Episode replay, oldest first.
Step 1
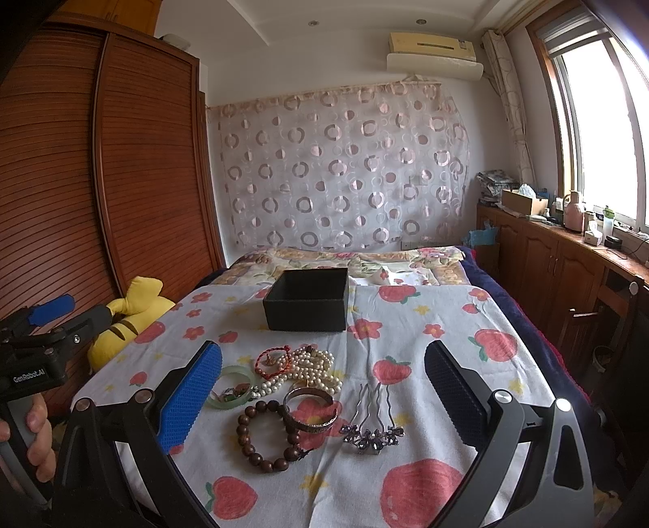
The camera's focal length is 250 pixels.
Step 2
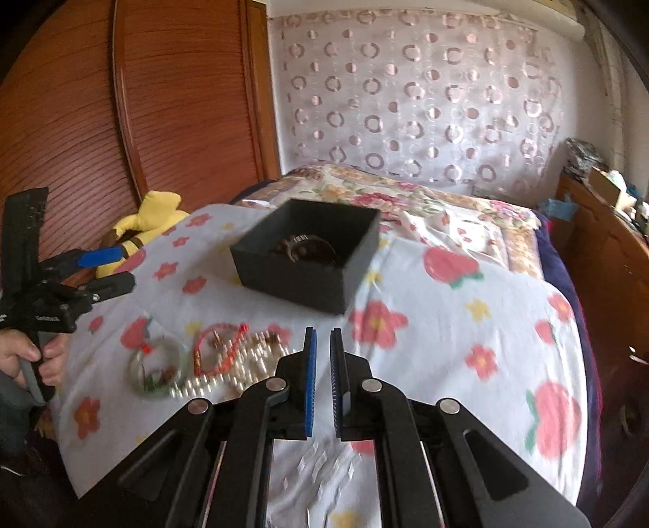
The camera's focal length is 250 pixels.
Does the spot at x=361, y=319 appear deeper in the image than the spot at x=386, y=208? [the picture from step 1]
No
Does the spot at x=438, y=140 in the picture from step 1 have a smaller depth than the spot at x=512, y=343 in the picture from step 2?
No
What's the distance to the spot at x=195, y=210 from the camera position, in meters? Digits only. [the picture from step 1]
1.24
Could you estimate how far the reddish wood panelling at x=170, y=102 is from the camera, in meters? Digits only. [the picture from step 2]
0.66
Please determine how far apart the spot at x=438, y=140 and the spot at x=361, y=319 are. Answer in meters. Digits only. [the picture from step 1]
2.06
